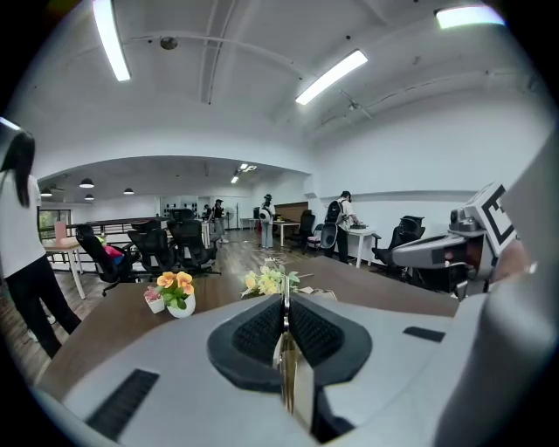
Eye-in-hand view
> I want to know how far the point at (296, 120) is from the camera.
About 257 centimeters
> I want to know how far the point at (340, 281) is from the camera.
About 54 centimeters
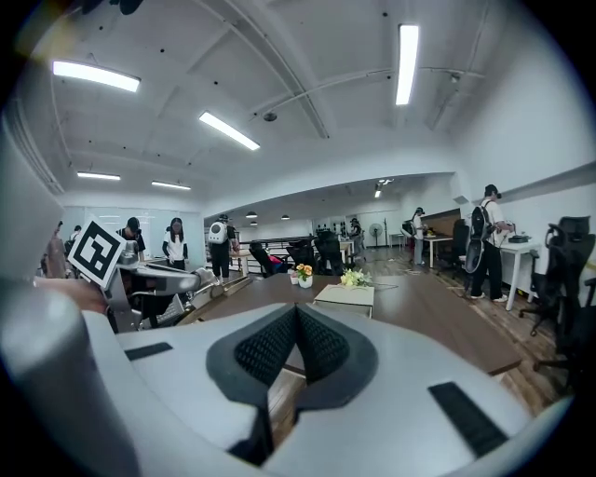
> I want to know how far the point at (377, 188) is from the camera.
About 452 centimeters
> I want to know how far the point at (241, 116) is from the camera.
About 227 centimeters
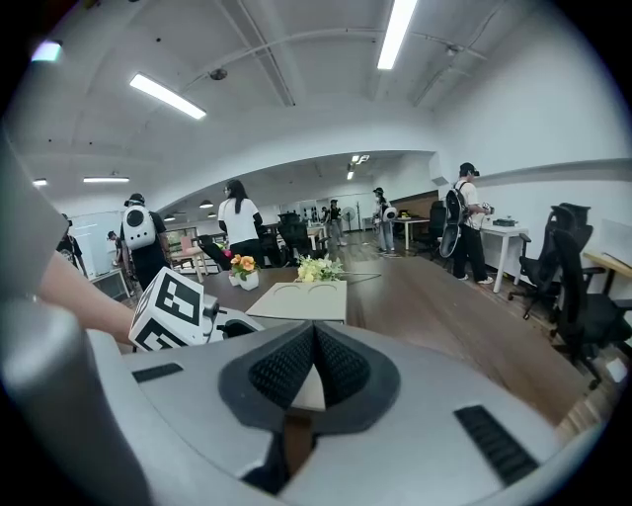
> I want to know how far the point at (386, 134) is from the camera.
About 216 centimeters
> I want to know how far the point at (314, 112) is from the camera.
About 223 centimeters
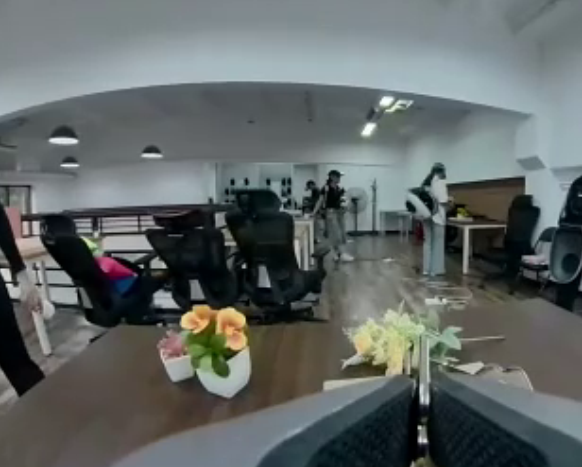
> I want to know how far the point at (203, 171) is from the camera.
About 472 centimeters
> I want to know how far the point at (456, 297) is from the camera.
About 248 centimeters
